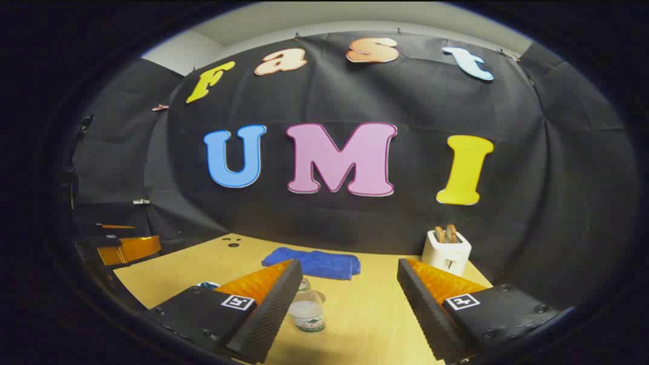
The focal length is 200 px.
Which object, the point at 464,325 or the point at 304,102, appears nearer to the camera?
the point at 464,325

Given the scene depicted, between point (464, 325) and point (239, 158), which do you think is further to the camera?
point (239, 158)

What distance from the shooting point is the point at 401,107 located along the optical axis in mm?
598

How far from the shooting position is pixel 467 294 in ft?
0.199

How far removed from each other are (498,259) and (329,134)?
92.0cm

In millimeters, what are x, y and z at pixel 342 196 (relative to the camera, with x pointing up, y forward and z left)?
(-53, 705, -64)

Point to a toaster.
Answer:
[447, 251]

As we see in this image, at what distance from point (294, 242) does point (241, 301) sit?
76.4 centimetres

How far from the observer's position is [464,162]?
0.562 metres

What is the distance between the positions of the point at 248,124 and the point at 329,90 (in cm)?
34.6

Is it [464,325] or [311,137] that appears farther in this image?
[311,137]

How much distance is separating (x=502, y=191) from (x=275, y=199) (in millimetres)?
888

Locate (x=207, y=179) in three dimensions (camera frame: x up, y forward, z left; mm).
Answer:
(35, 810, 543)

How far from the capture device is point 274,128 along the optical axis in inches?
28.44

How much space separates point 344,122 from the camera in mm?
655

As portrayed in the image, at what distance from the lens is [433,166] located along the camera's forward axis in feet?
1.975

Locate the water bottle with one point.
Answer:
(307, 311)

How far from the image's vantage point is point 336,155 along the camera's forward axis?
2.239ft

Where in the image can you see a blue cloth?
[316, 262]

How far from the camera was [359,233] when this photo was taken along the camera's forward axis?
71.5 centimetres
